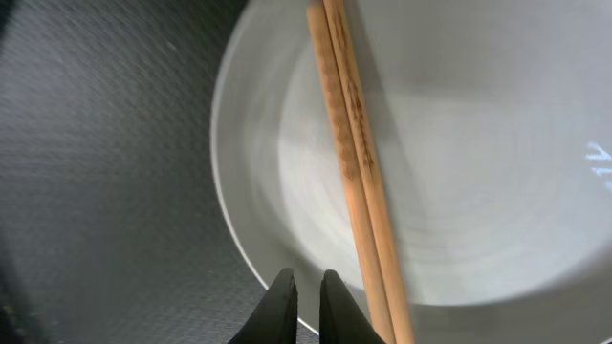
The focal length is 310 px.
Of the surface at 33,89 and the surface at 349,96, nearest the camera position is the surface at 349,96.
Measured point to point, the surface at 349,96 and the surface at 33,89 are 0.166 m apart.
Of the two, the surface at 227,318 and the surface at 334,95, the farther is the surface at 227,318.
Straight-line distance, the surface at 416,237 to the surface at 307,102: 0.080 m.
